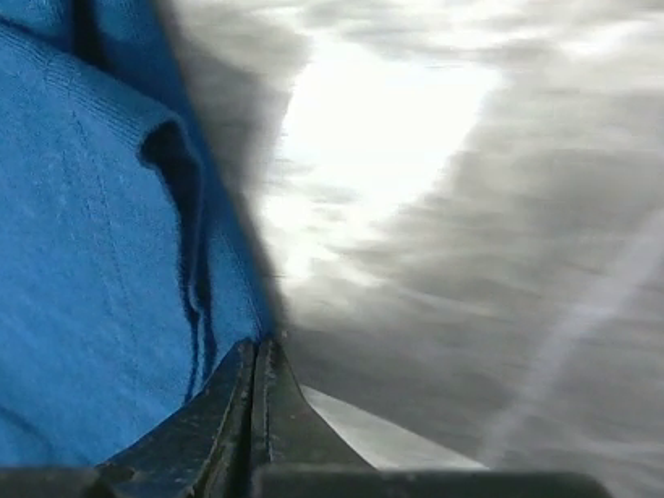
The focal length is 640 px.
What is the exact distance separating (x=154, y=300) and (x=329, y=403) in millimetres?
48

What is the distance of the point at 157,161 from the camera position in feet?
0.406

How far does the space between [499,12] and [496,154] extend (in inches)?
0.78

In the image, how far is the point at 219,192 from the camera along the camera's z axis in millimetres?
128

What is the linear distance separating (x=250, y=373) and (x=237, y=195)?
36mm

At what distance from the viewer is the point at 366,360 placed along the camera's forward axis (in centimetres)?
13.1

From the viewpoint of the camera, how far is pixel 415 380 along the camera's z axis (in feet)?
0.415

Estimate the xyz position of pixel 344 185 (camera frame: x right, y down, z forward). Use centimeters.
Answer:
(0.2, -1.1, 11.3)

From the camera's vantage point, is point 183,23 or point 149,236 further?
point 149,236

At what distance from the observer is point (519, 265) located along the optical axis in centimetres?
10.3

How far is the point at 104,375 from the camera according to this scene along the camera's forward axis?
0.592 ft

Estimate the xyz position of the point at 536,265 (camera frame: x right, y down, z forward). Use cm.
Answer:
(3.2, 0.3, 10.1)

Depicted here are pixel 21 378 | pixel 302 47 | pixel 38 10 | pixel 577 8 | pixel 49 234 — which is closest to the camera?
pixel 577 8

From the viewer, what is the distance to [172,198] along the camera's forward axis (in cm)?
12.6

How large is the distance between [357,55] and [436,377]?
0.061m

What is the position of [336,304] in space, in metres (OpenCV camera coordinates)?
(0.001, 0.011, 0.127)

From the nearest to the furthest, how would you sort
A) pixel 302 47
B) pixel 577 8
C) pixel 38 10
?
pixel 577 8 → pixel 302 47 → pixel 38 10

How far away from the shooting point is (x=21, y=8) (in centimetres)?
12.7

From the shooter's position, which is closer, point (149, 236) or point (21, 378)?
point (149, 236)

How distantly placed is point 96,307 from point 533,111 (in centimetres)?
12.3

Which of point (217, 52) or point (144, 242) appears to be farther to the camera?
point (144, 242)

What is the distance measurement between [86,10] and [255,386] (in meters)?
0.079

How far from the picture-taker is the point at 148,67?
4.76 inches
